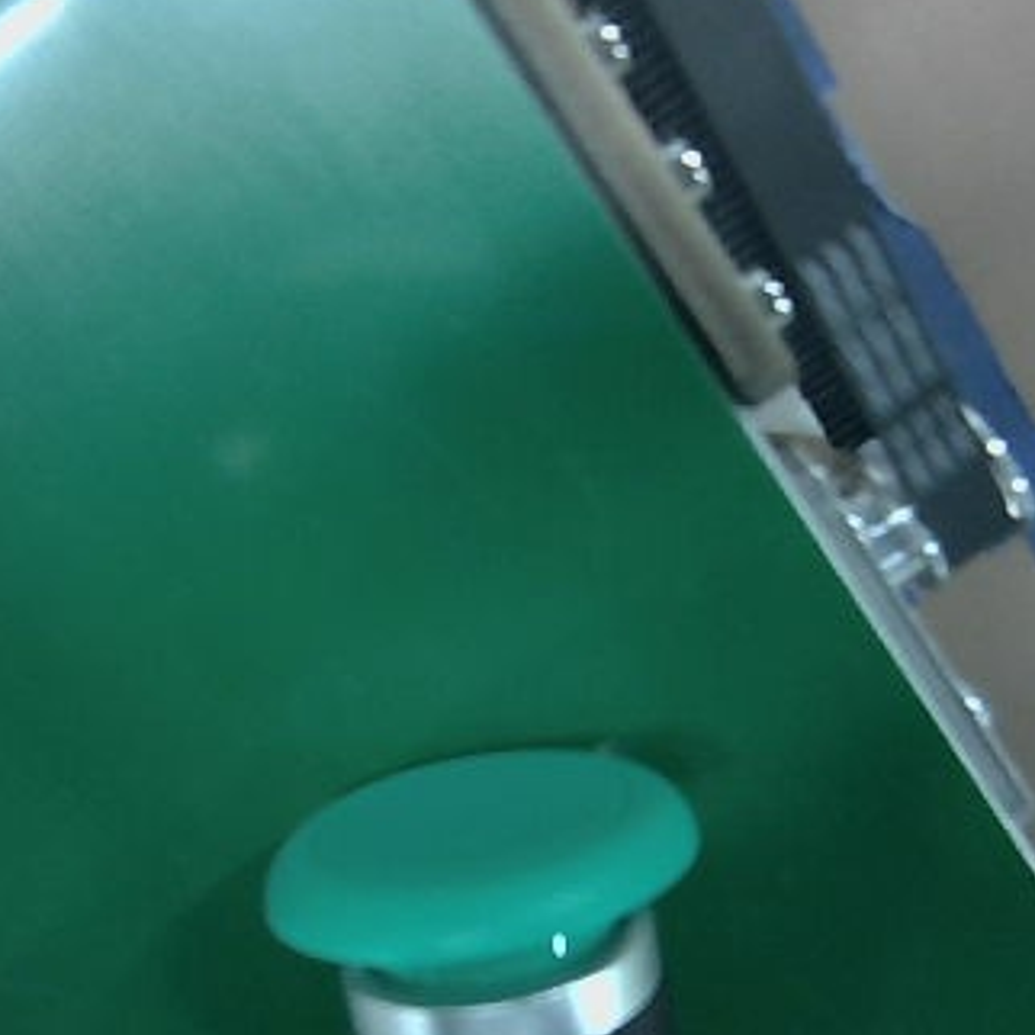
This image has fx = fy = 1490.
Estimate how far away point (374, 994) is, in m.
0.134
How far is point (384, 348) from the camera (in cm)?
13.9
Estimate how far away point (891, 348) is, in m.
0.166
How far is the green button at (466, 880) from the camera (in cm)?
14.0
